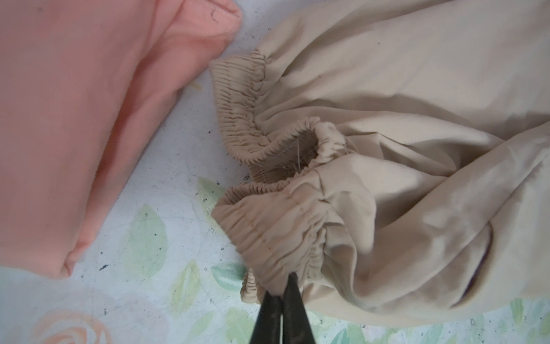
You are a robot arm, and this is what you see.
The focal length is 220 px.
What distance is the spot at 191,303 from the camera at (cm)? The spot at 191,303 lies at roughly 16.6 cm from the camera.
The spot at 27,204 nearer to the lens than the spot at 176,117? Yes.
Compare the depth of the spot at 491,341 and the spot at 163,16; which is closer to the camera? In this photo, of the spot at 491,341 and the spot at 163,16, the one closer to the camera is the spot at 163,16.
